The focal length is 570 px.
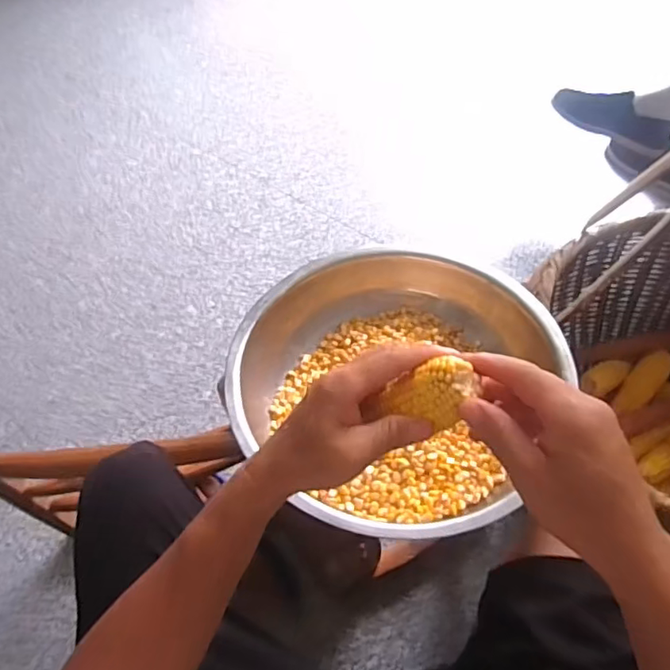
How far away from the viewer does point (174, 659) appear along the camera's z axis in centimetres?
39.0

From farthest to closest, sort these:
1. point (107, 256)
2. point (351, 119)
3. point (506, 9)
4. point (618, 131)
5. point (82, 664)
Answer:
point (506, 9), point (351, 119), point (107, 256), point (618, 131), point (82, 664)

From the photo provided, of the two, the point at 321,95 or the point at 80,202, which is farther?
the point at 321,95

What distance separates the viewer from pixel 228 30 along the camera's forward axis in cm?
172.7

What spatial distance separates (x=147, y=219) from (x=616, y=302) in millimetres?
1033

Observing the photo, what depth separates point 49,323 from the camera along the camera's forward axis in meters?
1.23

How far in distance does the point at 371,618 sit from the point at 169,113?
133.7 cm

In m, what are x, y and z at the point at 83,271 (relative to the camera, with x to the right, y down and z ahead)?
(-0.568, -0.142, 1.284)

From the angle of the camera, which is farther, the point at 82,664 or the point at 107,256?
the point at 107,256

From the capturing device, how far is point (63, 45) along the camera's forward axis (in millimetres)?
1824

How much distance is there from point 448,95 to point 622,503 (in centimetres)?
140.5

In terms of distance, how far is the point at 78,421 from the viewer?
3.560 ft

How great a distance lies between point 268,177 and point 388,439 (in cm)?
114.7

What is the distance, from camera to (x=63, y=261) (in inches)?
51.15

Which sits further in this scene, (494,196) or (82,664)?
(494,196)

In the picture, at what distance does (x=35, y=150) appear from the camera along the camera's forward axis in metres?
1.52

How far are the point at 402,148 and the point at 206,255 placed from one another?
0.55 m

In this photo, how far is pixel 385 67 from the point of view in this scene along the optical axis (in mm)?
1590

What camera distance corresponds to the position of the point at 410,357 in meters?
0.39

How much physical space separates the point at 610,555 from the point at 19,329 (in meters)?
1.24

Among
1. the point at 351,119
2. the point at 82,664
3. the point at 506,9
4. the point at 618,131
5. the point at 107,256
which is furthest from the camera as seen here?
the point at 506,9

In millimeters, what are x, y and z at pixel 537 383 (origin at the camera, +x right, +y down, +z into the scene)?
(123, 30, 347)

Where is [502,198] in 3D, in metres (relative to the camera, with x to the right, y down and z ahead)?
(0.392, -0.318, 1.337)
